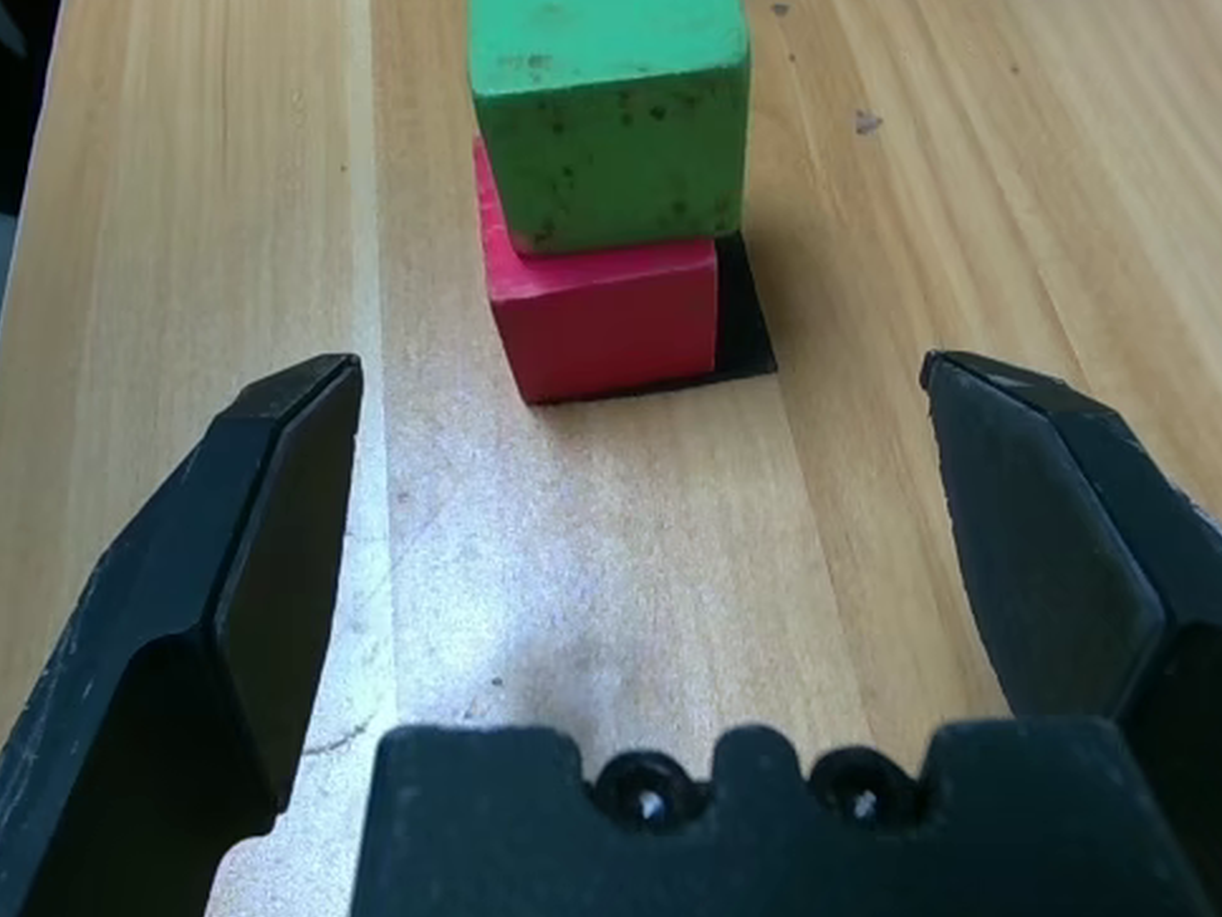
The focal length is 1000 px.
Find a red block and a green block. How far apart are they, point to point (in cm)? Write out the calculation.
Red block: pixel (607, 319), depth ≈ 17.6 cm
Green block: pixel (607, 16), depth ≈ 14.2 cm
Offset across the image ≈ 4.3 cm
Depth offset = 17.6 - 14.2 = 3.4 cm
Total distance = sqrt(offset across the image^2 + depth offset^2) = sqrt(4.3^2 + 3.4^2) = 5.5 cm
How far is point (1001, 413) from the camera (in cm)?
10.4
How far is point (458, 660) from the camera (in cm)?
17.5
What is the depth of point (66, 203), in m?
0.242
